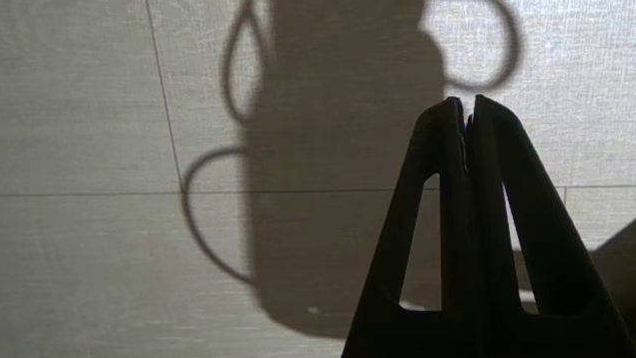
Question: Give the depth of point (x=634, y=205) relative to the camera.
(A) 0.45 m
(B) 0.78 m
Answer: A

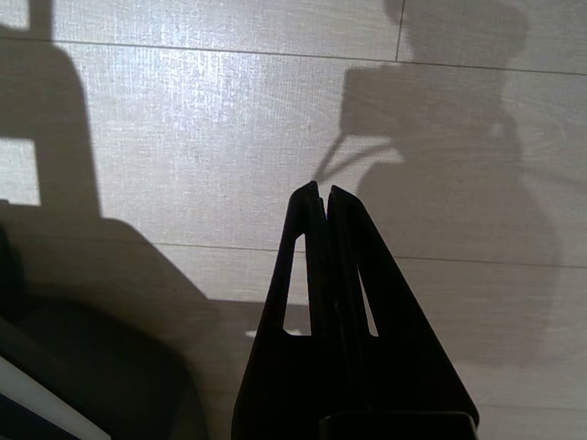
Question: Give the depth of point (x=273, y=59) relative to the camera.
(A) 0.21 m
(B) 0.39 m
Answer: B

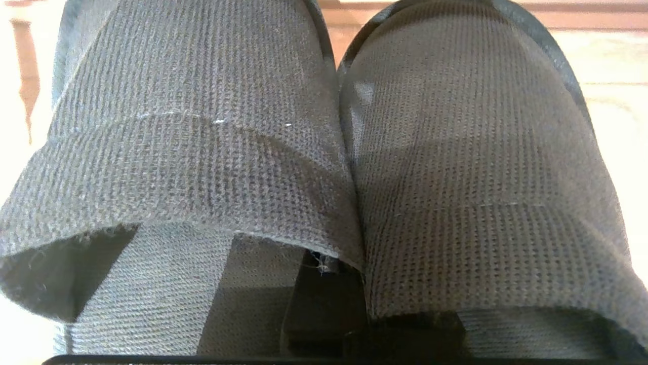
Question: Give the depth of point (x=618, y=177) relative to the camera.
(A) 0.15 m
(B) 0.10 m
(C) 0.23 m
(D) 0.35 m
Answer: D

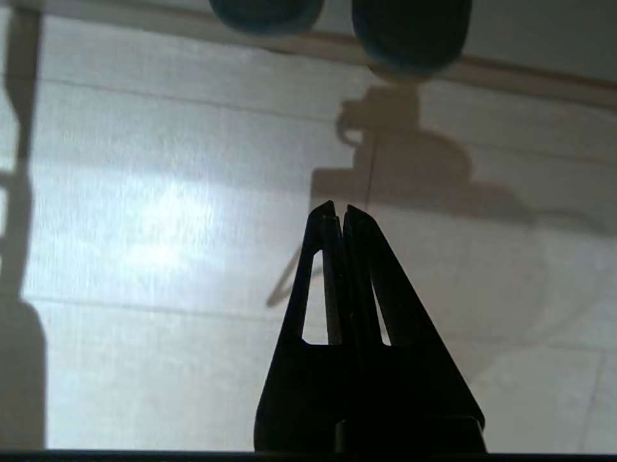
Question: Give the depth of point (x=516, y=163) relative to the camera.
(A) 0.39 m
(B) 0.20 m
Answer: A

